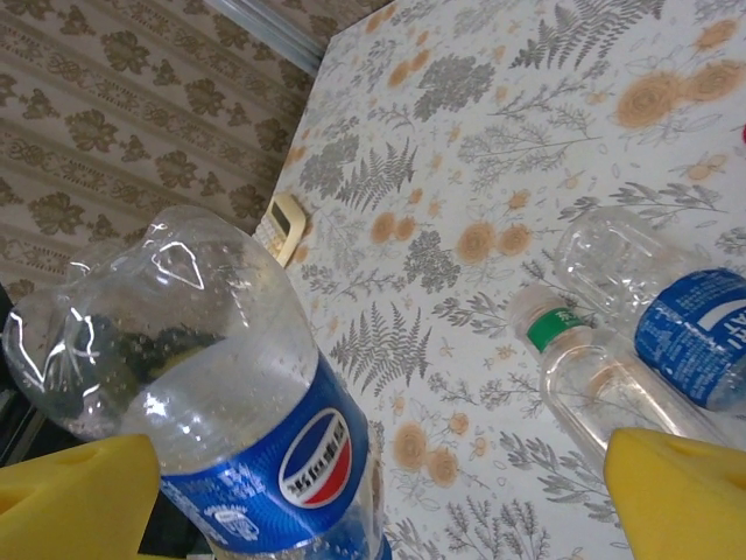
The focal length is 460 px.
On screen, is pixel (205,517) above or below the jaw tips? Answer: below
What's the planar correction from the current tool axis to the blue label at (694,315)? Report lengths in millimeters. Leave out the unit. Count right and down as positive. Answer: 153, 36
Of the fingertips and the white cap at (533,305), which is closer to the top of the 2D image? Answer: the white cap at (533,305)
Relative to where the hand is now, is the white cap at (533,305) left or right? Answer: right
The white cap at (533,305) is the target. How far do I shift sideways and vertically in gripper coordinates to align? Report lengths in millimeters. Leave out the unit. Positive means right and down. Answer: 107, 75
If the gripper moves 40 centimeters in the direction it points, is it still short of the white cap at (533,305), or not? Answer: no
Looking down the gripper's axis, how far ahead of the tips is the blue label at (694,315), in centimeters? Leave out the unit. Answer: 11.9
